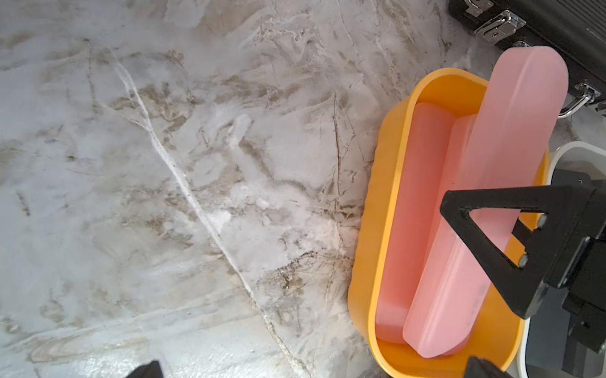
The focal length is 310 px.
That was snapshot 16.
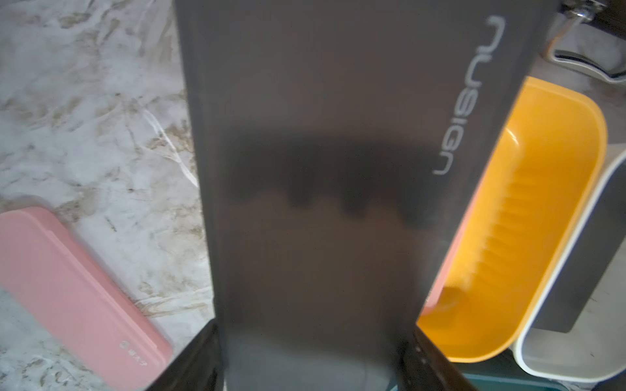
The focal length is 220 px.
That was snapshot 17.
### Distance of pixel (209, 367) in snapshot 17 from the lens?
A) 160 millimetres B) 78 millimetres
B)

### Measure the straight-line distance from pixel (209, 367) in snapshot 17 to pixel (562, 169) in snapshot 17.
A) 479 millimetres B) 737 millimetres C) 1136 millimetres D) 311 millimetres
D)

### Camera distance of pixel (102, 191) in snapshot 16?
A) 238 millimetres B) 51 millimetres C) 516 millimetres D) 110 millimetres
A)

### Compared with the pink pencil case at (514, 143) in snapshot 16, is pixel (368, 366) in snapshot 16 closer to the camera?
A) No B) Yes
A)

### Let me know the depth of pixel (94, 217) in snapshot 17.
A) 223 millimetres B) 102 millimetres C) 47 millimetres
A)

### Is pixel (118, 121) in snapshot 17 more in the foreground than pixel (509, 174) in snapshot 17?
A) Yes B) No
A)

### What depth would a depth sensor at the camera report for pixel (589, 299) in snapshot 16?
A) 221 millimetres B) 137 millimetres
B)

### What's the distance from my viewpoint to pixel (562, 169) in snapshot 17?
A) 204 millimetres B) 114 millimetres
A)

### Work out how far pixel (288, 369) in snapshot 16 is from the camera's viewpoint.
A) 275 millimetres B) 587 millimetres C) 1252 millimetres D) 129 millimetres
A)

